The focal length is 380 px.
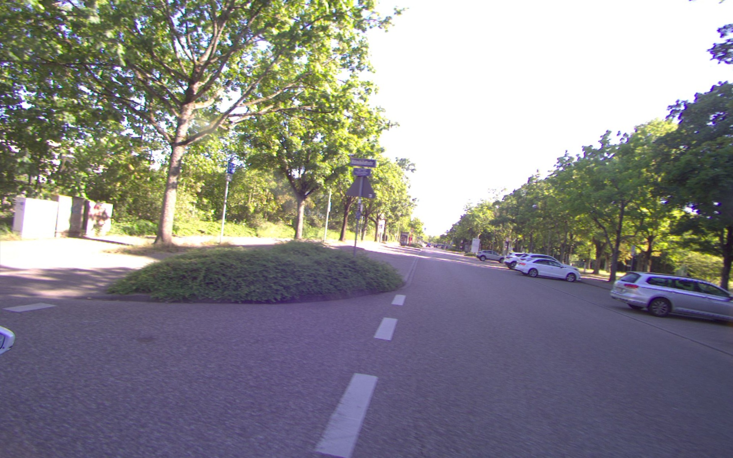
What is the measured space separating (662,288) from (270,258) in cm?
1352

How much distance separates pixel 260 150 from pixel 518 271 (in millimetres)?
19924

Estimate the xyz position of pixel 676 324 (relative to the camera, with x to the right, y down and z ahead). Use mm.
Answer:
(9739, 2612, 11913)

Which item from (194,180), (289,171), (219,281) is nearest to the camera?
(219,281)

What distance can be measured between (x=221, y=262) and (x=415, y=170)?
38.0 meters

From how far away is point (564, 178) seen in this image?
2791 cm

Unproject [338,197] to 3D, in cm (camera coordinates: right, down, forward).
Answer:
(-307, -407, 3832)

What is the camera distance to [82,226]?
10998 millimetres

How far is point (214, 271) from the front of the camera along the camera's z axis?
6.95 m

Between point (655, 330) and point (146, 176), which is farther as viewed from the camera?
point (146, 176)

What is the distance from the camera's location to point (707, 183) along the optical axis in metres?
14.8

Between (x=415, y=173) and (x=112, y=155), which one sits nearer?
(x=112, y=155)

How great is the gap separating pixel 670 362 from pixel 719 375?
2.19 ft

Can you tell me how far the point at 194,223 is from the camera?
55.0 ft

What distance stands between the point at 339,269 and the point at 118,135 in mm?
9462

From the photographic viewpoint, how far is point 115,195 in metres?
13.5

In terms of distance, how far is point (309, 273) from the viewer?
806 cm

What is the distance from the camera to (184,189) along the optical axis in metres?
18.0

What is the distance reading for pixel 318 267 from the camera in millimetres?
8498

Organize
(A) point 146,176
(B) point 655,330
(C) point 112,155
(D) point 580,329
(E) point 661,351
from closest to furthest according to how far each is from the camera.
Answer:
(E) point 661,351 → (D) point 580,329 → (B) point 655,330 → (C) point 112,155 → (A) point 146,176

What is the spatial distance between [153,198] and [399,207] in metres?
40.6

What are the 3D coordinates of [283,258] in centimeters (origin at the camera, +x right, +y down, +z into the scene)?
(-181, 40, 801)

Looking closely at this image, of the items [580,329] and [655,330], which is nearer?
[580,329]
